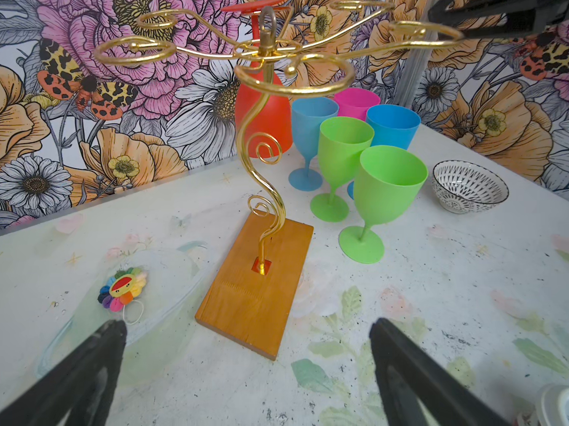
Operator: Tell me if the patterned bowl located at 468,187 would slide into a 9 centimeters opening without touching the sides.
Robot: no
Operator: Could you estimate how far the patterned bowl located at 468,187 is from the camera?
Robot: ~19.9 inches
